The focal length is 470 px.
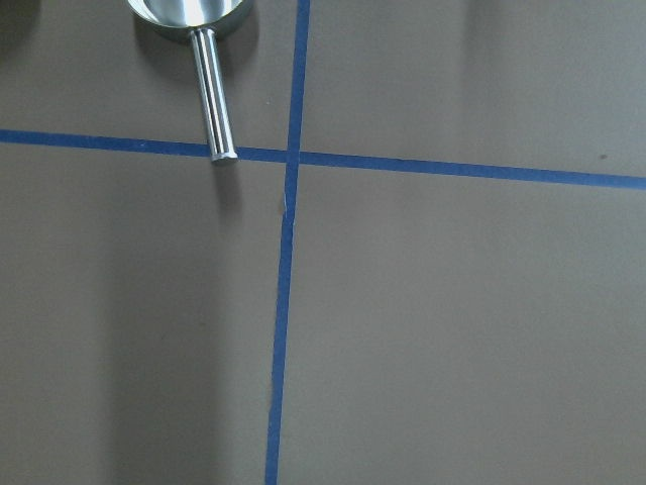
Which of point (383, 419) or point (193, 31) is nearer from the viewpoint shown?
point (193, 31)

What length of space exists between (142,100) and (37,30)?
97 mm

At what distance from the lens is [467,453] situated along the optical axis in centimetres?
38.4

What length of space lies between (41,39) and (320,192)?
247mm

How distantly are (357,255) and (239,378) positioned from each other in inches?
5.38

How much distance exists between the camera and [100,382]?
367mm

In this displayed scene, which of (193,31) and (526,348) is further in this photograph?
(526,348)

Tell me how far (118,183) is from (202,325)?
130 mm

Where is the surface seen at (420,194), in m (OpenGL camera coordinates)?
(0.078, 0.038, -0.380)

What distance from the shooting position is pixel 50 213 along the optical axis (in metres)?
0.364

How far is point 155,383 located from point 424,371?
216 mm

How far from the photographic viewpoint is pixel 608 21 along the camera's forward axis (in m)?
0.388

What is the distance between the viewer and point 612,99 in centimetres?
38.9

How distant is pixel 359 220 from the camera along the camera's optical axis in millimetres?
378

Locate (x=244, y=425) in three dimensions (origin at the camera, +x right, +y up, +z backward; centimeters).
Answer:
(-6.4, -14.8, -37.4)

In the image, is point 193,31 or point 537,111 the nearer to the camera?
point 193,31

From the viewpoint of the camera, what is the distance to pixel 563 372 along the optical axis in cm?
38.8

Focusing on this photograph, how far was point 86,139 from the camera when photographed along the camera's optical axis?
1.197ft

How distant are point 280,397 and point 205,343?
74 millimetres

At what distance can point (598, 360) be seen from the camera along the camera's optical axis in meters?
0.390

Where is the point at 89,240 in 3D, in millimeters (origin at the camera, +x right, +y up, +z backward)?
(-184, 0, -366)
